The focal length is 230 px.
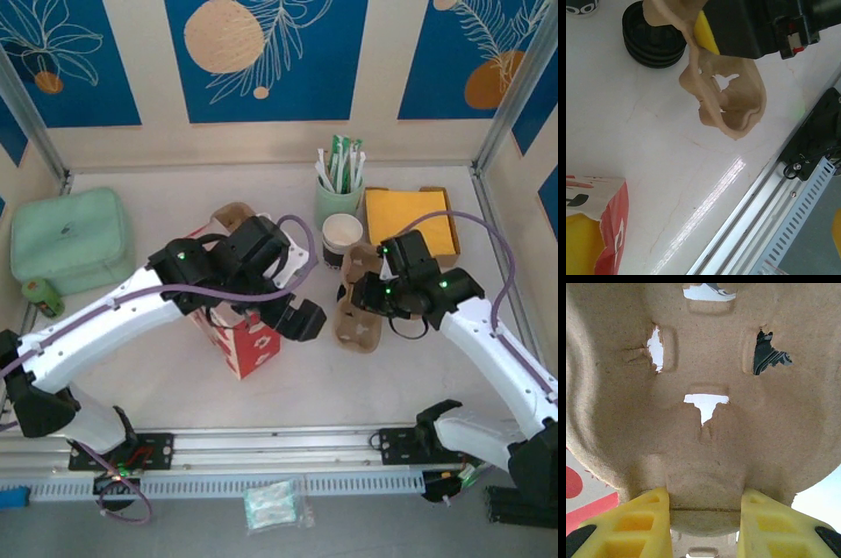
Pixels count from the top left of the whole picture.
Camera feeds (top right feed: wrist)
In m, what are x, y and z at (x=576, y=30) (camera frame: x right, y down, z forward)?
(-0.181, -0.153, 0.328)

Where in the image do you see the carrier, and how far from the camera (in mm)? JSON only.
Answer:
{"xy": [726, 97], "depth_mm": 275}

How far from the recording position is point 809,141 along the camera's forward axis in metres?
0.402

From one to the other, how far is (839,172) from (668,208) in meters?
0.345

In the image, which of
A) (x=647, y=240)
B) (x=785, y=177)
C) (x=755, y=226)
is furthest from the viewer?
(x=785, y=177)

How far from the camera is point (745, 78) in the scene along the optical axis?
26.0 centimetres

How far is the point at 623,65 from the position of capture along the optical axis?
34.1cm

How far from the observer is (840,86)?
18.24 inches

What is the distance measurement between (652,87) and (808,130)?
0.937ft

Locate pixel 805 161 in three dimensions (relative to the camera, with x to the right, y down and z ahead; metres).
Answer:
(0.185, 0.043, 0.398)

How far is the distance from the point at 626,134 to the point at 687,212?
14.9cm

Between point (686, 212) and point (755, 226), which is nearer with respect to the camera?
point (686, 212)

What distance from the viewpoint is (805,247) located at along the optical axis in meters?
0.402

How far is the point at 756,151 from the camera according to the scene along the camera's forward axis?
0.391m

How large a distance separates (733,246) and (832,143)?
23.4 centimetres

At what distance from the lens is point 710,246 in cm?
35.2

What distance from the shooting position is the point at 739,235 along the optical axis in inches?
14.44

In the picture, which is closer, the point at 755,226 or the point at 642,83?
the point at 642,83

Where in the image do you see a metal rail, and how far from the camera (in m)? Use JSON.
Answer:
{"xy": [761, 212], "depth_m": 0.382}
